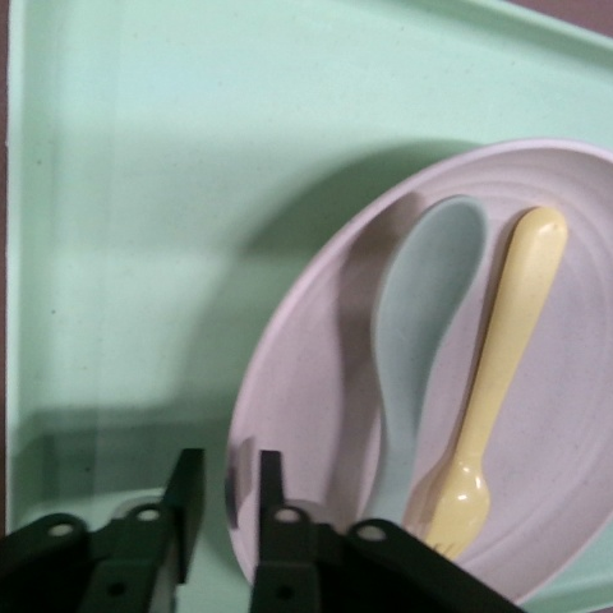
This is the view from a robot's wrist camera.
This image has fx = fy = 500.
Question: Say whether the pale green tray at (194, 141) is less than 25cm from the pincer tips. Answer yes or no.
Answer: Yes

Question: What's the distance between the gripper's fingertips and the fork? Tell me briefly.
Answer: Measured from the fingertips, the fork is 14.4cm away.

Question: Is the plate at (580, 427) positioned less than 30cm from the arm's fingertips? Answer yes or no.
Answer: Yes

